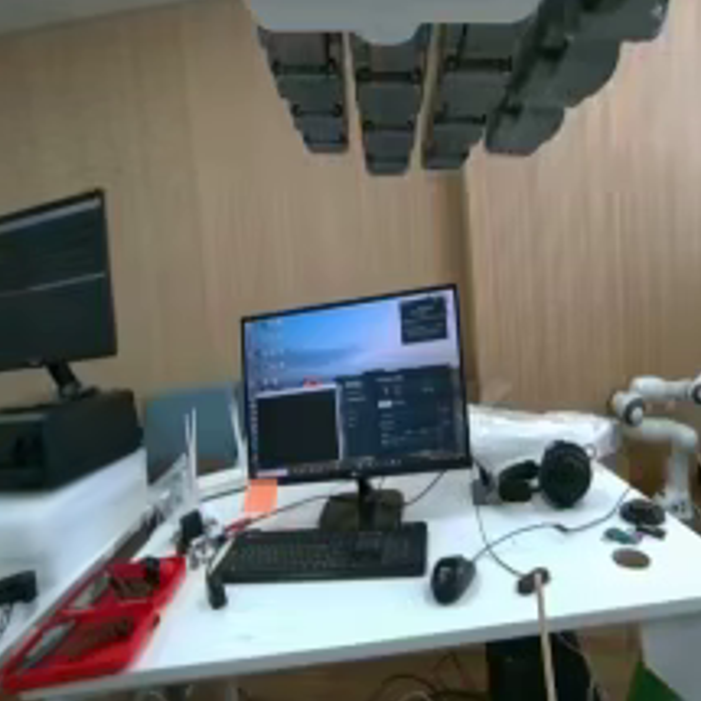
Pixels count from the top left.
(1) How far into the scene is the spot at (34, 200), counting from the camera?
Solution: 2.697 m
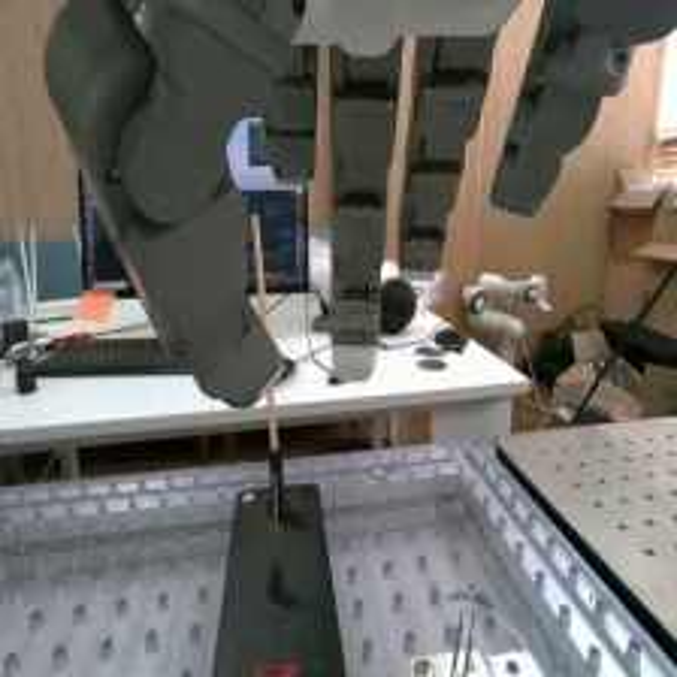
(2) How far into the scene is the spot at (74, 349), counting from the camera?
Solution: 0.877 m
